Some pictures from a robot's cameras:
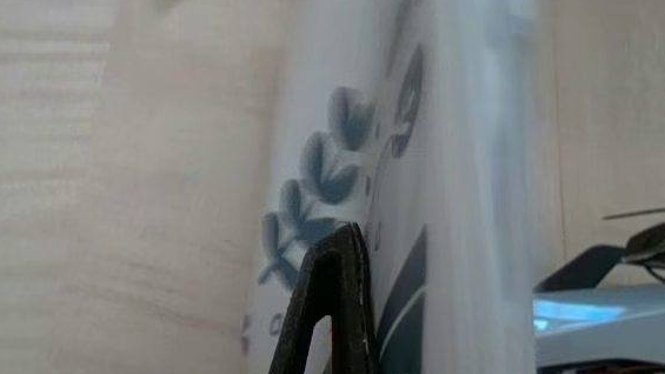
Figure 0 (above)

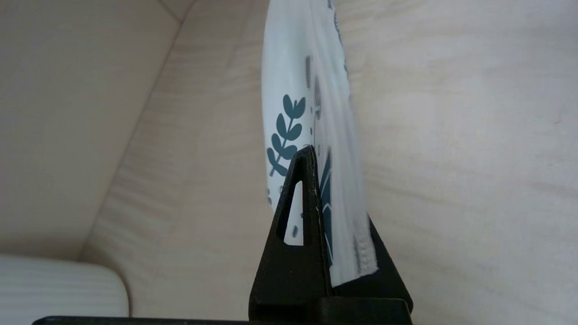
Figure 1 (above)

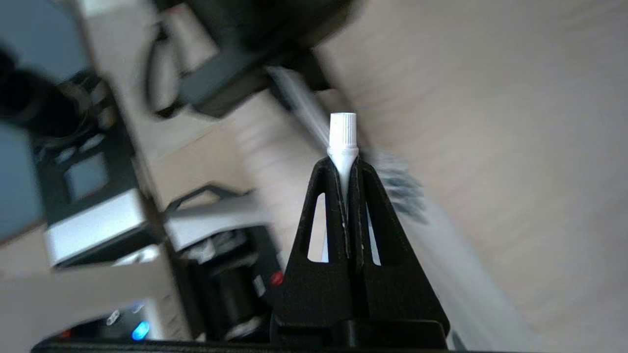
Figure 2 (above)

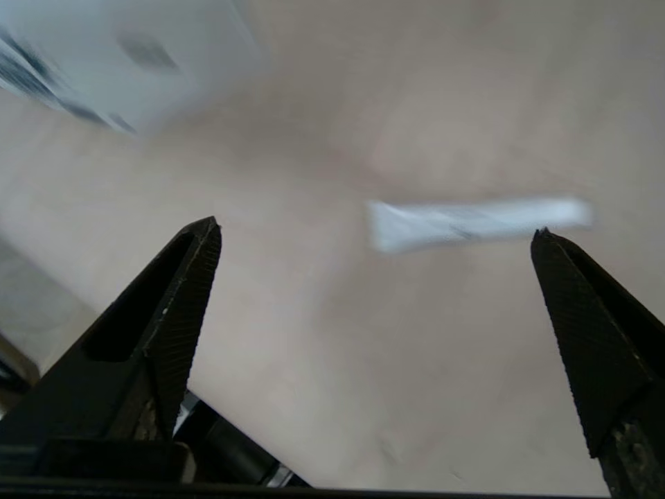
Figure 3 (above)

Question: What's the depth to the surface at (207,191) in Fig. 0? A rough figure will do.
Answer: 0.21 metres.

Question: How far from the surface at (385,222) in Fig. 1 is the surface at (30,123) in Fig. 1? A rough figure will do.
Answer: 0.28 metres.

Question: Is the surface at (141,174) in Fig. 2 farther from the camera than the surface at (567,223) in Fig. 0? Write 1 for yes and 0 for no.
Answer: 0

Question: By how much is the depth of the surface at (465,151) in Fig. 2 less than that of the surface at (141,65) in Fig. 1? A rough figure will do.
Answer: 0.09 metres.

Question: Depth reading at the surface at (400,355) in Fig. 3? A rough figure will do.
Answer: 0.17 metres.

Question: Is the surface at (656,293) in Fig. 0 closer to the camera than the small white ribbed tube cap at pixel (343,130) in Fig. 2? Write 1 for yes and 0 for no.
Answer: 0

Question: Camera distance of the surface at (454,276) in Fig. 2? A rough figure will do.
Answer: 0.20 metres.

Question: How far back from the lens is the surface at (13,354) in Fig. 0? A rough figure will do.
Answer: 0.18 metres.

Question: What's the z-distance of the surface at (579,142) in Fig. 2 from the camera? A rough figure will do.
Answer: 0.21 metres.

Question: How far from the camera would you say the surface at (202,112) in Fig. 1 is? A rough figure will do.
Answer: 0.26 metres.

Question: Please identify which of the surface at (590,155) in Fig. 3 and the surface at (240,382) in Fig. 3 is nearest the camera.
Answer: The surface at (590,155) in Fig. 3.

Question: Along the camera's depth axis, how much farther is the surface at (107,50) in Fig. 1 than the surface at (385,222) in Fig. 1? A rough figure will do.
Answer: 0.12 metres.

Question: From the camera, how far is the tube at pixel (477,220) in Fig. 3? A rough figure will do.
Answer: 0.16 metres.

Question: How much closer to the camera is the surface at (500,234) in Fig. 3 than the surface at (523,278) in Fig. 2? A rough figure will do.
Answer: 0.03 metres.

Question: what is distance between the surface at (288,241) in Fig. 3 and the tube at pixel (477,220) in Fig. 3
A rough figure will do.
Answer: 0.07 metres.

